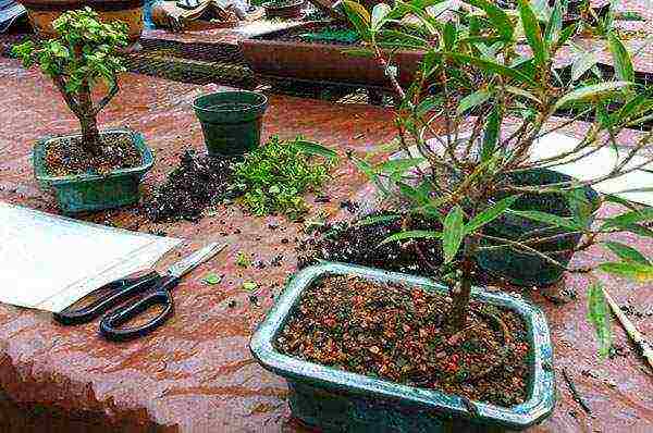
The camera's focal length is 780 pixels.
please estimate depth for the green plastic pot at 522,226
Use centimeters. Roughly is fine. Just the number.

78

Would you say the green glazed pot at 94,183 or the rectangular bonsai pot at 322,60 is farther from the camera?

rectangular bonsai pot

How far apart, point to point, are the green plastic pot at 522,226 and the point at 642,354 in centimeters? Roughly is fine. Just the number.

16

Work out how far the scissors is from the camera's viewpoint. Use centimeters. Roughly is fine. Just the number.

77

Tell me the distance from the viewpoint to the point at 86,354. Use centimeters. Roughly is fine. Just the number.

73

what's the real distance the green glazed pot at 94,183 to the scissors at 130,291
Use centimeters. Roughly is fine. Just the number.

20

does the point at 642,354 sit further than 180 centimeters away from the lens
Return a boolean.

False

